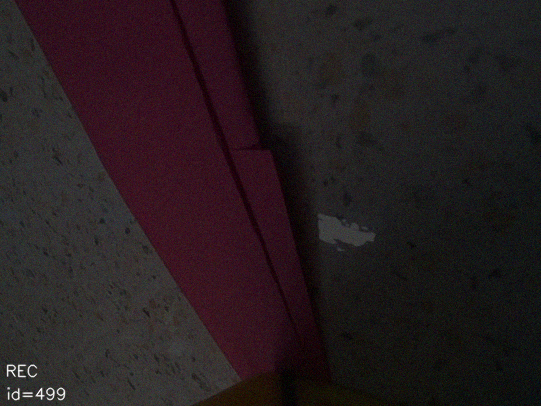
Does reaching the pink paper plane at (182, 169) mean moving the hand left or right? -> left
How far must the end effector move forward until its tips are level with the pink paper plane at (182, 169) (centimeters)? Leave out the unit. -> 1.3
